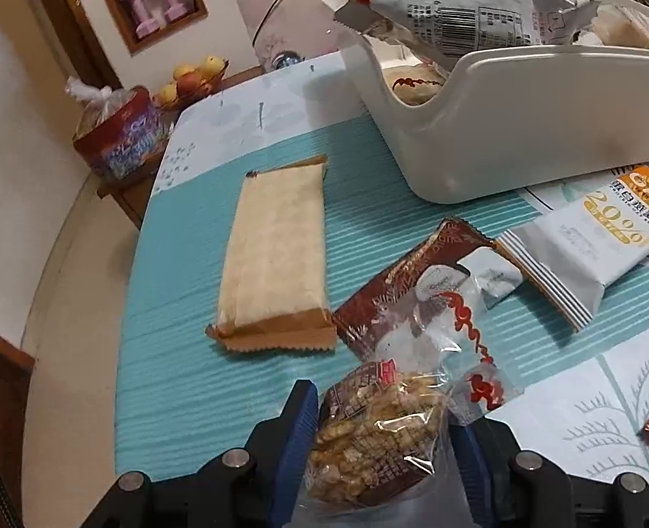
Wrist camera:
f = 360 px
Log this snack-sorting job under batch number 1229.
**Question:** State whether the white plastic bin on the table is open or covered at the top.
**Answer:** Open at the top

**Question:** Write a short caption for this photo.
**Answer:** Gripper holding a packaged snack over a table

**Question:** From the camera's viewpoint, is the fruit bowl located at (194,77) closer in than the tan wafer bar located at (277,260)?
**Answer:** no

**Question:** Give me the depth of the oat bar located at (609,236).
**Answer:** 12.1 cm

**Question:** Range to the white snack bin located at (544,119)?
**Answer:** 12.9 cm

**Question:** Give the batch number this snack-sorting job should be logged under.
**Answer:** 1229

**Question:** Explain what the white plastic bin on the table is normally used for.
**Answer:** It is used for holding and storing small items.

